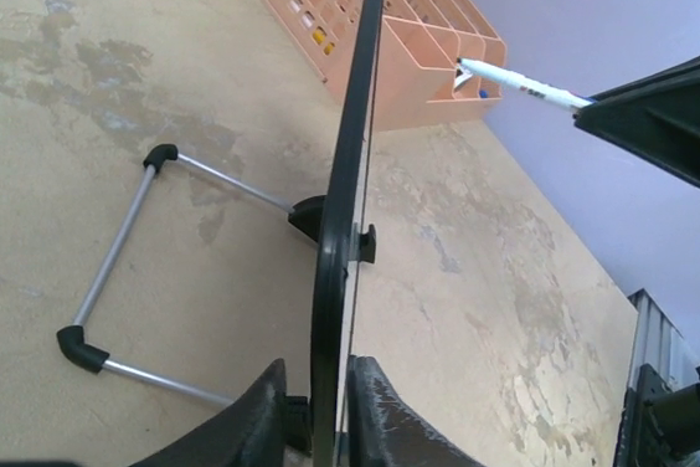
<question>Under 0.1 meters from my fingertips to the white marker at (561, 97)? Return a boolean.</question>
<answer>false</answer>
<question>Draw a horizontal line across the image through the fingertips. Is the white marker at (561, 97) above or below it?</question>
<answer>above</answer>
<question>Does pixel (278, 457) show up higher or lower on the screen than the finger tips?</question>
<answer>lower</answer>
